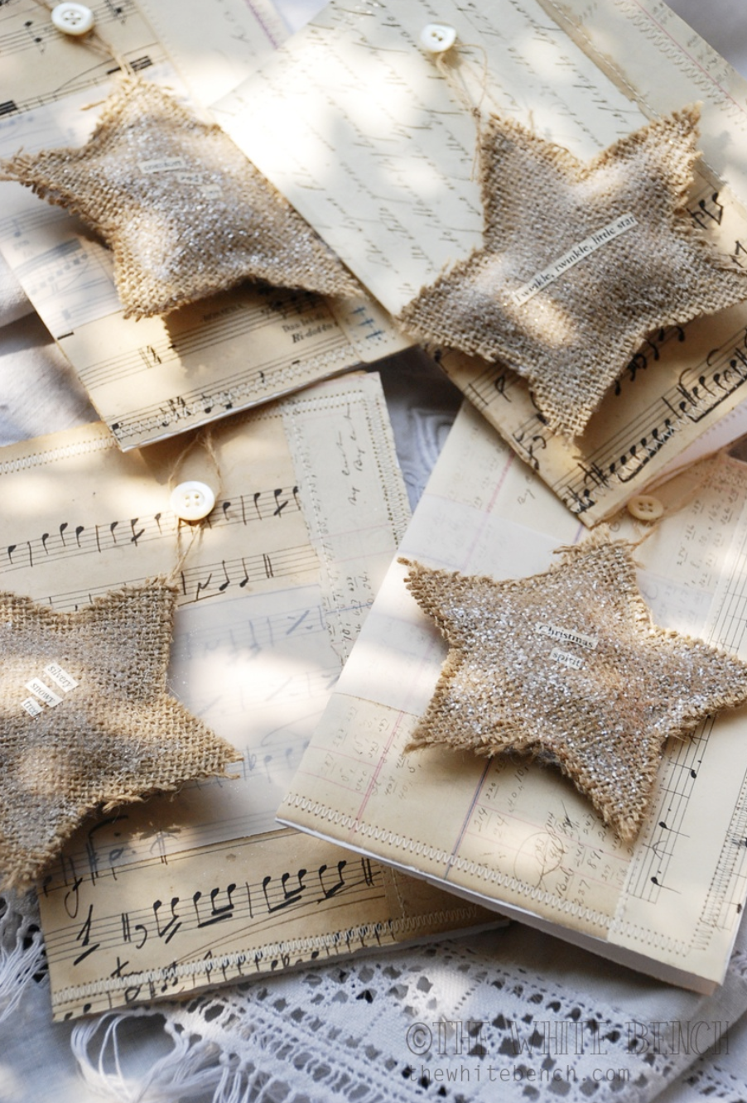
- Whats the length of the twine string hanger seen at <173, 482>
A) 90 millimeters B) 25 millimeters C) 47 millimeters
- C
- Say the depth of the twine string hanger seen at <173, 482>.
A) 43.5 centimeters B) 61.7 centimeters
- A
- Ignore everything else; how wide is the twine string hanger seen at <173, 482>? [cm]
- 1.4 centimeters.
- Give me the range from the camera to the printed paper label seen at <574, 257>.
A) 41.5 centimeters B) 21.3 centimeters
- A
